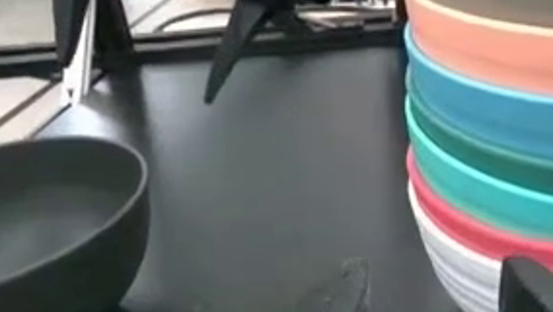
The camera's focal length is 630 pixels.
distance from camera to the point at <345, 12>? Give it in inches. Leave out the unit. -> 32.3
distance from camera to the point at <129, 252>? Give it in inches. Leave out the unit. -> 12.5
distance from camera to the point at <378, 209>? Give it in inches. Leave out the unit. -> 16.5
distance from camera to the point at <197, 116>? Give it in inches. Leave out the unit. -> 24.6
